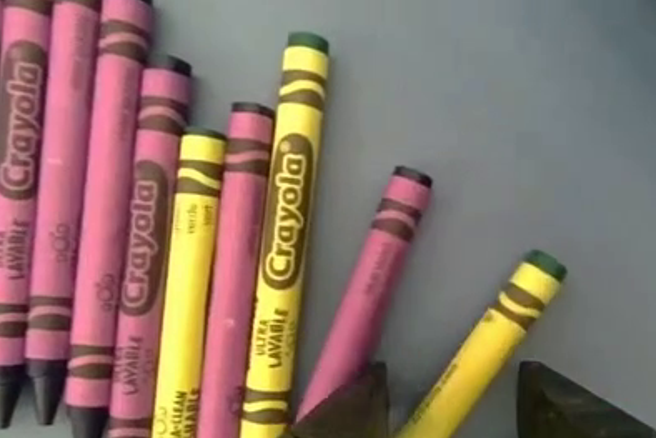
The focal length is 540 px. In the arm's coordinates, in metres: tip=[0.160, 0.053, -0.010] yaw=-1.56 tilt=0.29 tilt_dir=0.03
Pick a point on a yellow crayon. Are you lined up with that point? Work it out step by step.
Yellow crayon: pixel (462, 373)
Going straight down, the gripper lands at: (459, 386)
Offset right in the picture ≈ 0.000 m
Offset up in the picture ≈ 0.003 m
Picture right, in the arm's axes = (cos(yaw), sin(yaw)) = (cos(-1.56), sin(-1.56)) = (0.011, -1.000)
Picture up, in the arm's axes = (-sin(yaw), cos(yaw)) = (1.000, 0.011)
Move = offset right × picture right + offset up × picture up = 0.000 × (0.011, -1.000) + 0.003 × (1.000, 0.011) = (0.003, 0.000) m
Target = tip + move = (0.160, 0.053) + (0.003, 0.000) = (0.163, 0.053) m
Length of the move = √(0.003² + 0.000²) = 0.003 m
Lined up (within 0.02 m)? 0.003 < 0.02, so yes
